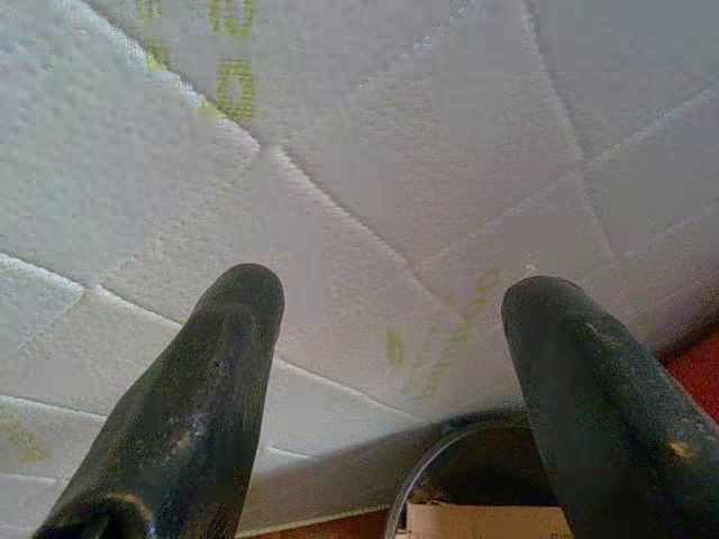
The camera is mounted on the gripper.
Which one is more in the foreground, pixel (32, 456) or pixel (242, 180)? Pixel (242, 180)
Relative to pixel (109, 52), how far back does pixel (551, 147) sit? Approx. 66 mm
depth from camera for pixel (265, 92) Approx. 143 mm
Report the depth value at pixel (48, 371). Approx. 221 mm
